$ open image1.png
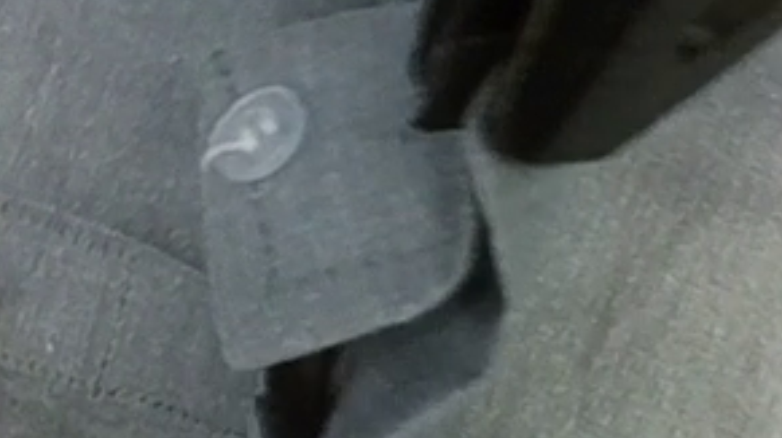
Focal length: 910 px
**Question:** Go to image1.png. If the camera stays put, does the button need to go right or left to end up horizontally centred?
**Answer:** right

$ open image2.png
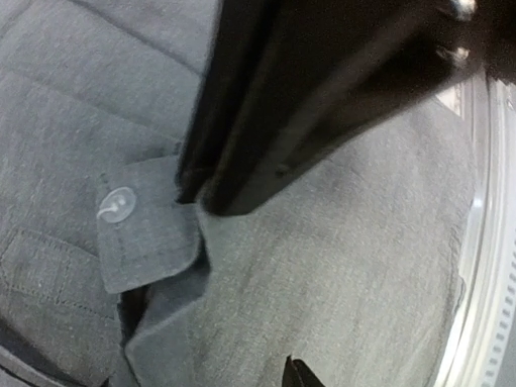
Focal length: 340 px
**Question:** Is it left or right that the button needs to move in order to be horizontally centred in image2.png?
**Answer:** right

